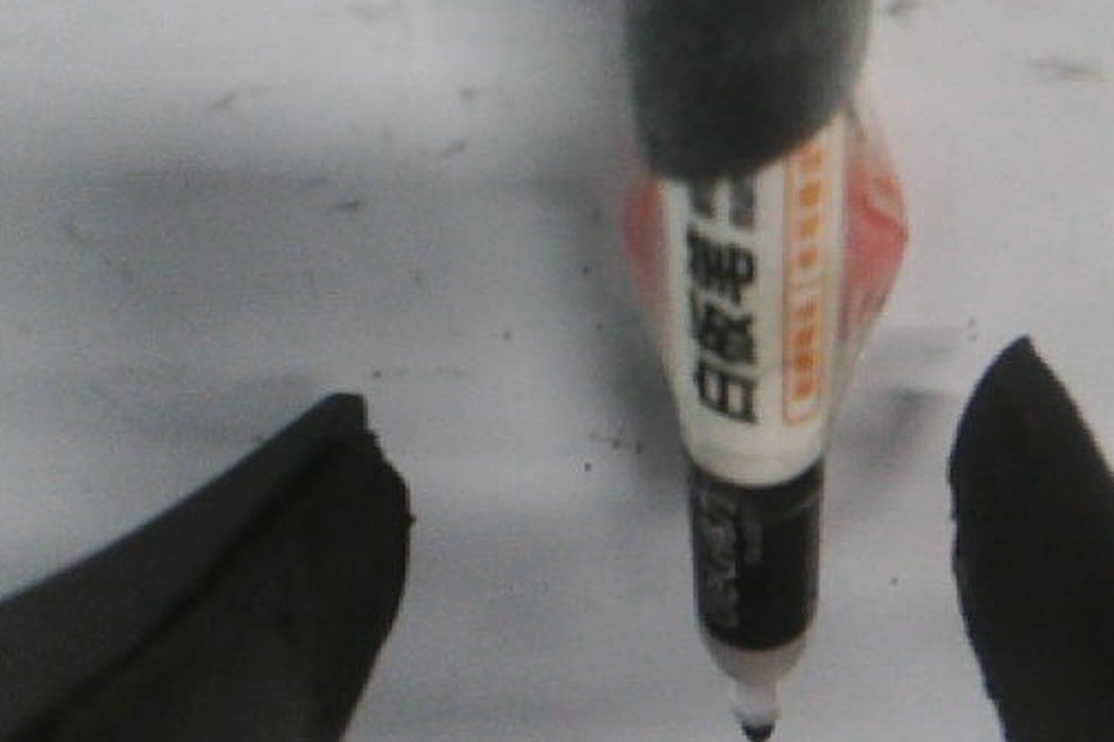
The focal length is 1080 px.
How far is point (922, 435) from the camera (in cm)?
14.3
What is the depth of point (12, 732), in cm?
6.3
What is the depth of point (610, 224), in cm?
12.5
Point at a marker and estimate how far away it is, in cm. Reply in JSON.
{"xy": [767, 220], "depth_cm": 8.9}
